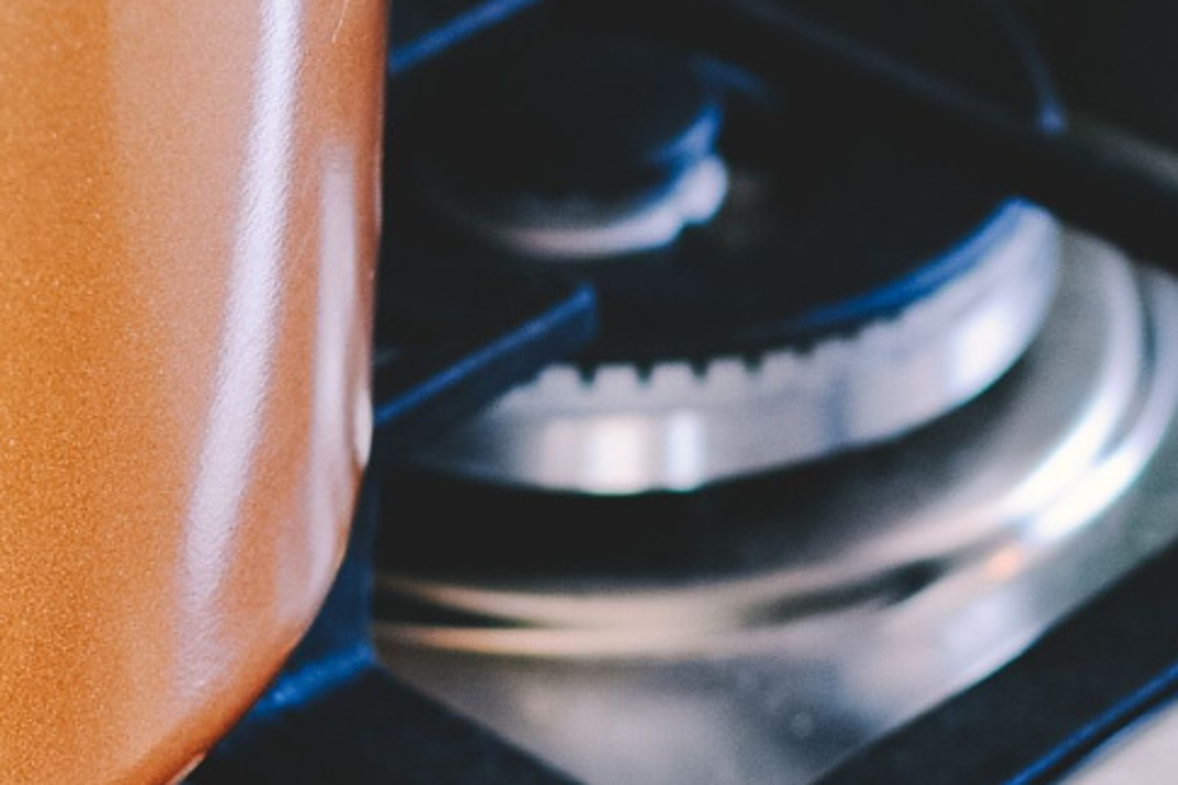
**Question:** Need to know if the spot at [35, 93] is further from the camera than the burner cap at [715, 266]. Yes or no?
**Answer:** No

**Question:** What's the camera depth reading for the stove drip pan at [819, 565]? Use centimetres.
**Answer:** 102.0

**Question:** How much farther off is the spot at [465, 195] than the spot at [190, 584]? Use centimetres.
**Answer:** 23.3

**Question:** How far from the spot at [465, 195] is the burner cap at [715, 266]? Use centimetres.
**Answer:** 4.6

